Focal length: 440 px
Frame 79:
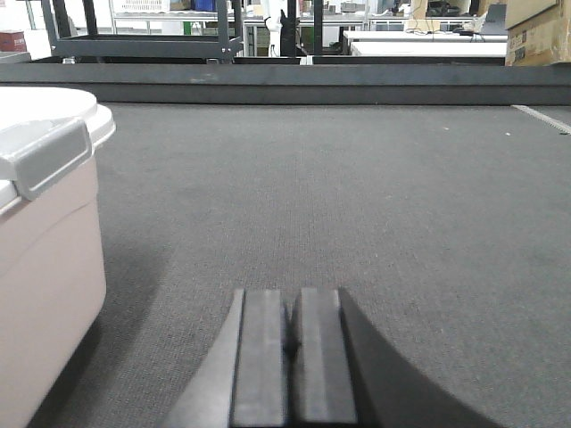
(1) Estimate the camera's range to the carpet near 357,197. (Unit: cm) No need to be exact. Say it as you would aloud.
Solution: fifty-two centimetres
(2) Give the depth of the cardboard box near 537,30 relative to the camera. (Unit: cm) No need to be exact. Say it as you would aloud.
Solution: ninety-eight centimetres
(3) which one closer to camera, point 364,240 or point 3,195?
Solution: point 3,195
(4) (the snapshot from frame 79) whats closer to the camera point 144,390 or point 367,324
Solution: point 367,324
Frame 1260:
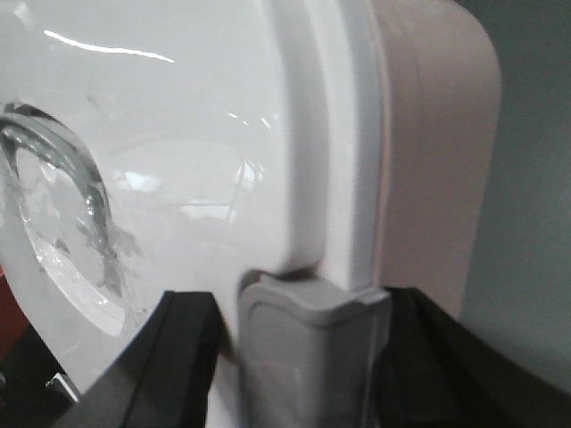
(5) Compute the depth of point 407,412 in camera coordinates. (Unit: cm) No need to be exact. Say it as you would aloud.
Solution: seven centimetres
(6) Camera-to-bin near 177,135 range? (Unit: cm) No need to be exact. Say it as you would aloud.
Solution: eleven centimetres
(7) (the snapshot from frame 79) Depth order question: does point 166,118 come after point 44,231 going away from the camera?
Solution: yes
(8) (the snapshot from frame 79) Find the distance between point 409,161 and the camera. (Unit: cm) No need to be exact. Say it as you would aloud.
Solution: sixty-three centimetres
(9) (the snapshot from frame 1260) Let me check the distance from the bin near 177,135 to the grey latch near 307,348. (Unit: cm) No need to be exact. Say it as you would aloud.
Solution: six centimetres
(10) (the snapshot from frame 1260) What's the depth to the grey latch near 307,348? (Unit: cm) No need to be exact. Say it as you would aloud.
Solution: nine centimetres
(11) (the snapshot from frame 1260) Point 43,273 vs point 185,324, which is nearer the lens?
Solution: point 185,324
